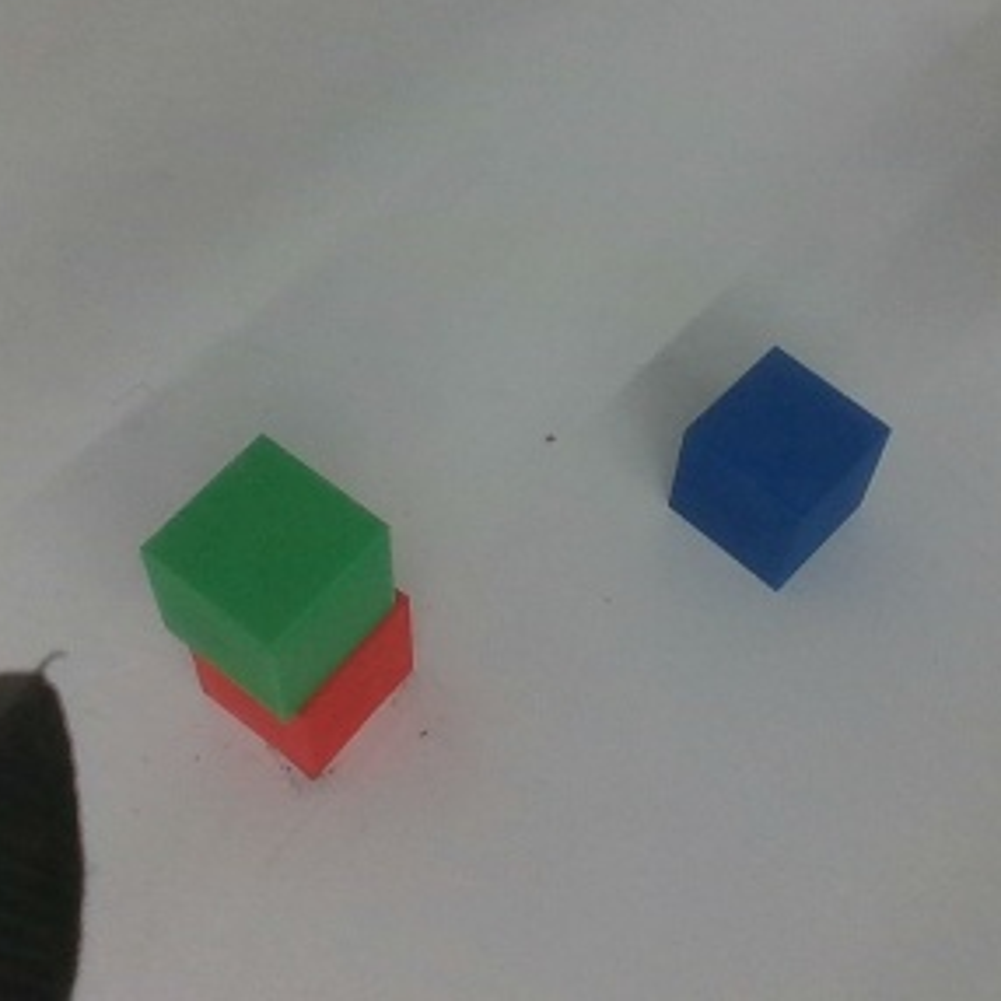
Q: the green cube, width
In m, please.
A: About 0.064 meters
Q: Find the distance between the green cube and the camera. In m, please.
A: About 0.439 meters
